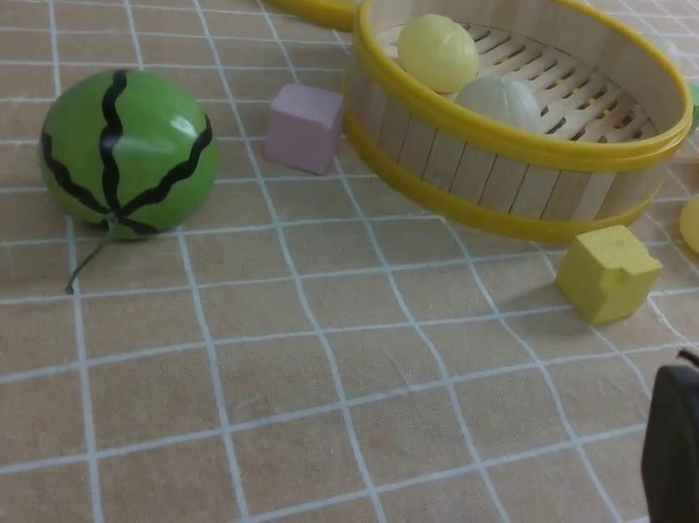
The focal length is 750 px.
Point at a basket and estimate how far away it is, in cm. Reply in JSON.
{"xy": [524, 143], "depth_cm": 39.2}
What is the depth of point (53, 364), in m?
0.30
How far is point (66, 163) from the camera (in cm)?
31.6
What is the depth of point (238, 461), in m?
0.29
